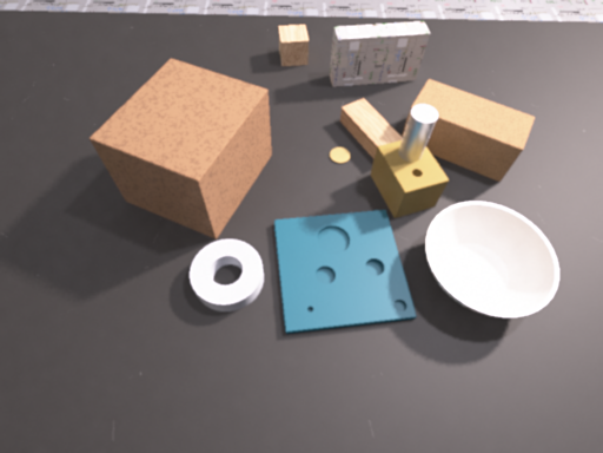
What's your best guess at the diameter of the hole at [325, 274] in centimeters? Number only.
2.0

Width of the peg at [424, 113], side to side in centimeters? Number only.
2.5

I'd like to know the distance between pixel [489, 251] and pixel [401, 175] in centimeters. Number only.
12.2

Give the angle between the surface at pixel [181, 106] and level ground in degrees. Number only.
0

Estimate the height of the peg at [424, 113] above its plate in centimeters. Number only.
5.5

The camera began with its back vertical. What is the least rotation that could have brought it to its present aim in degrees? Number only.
58

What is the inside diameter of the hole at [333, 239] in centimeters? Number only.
3.4

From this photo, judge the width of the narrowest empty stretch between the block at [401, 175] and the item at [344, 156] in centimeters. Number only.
3.2

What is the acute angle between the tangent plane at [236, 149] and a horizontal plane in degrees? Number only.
90

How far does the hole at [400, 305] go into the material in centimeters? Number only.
0.5

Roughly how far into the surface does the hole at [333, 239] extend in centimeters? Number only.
0.4

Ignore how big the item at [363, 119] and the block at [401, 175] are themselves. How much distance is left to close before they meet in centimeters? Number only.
0.8

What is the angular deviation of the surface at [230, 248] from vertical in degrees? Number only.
90

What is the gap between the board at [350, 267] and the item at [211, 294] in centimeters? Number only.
1.7

